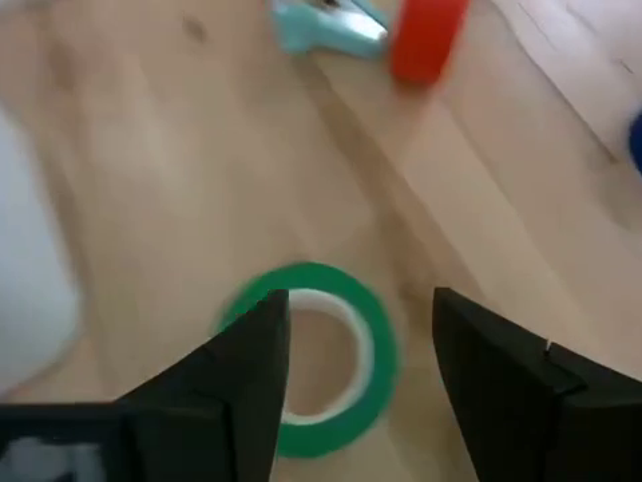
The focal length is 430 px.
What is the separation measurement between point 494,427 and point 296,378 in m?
0.098

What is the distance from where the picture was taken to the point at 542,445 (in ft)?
0.202

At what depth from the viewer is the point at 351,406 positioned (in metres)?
0.156

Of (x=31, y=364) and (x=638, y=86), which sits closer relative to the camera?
(x=31, y=364)

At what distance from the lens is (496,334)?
0.079 metres

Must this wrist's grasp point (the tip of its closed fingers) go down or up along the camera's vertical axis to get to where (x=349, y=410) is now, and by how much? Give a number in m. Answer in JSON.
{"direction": "down", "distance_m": 0.043}

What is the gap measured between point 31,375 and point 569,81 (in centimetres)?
26.4

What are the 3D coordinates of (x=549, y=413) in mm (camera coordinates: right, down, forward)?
(32, 24, 60)

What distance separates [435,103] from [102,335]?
6.81 inches

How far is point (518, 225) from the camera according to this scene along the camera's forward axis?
182mm

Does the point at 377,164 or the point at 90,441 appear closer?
the point at 90,441

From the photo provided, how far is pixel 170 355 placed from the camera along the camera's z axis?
6.47 inches

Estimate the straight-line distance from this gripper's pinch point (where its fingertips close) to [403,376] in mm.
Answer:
65

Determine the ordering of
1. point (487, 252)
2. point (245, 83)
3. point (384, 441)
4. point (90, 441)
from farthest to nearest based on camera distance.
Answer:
point (245, 83) > point (487, 252) > point (384, 441) > point (90, 441)

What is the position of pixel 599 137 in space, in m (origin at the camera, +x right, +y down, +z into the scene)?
(0.129, -0.048, 0.196)

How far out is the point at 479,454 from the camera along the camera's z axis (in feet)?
0.270

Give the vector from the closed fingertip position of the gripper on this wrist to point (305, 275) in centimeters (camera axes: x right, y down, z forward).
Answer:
(-1.9, -0.4, 6.3)

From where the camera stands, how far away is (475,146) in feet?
0.637

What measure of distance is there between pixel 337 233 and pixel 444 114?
0.254ft

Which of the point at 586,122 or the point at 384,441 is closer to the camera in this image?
the point at 384,441

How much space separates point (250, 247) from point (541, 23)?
0.186 metres

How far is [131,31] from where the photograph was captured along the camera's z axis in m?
0.218

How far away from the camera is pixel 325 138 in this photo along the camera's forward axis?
0.196 m

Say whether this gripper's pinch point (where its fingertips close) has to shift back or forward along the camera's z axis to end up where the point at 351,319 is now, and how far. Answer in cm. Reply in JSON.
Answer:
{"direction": "forward", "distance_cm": 5.8}

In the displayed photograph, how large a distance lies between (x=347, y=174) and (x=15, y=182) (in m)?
0.140

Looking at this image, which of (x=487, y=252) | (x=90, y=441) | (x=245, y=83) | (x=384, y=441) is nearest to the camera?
(x=90, y=441)

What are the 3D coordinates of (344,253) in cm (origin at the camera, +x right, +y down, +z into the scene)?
(1.0, 0.5, 17.8)
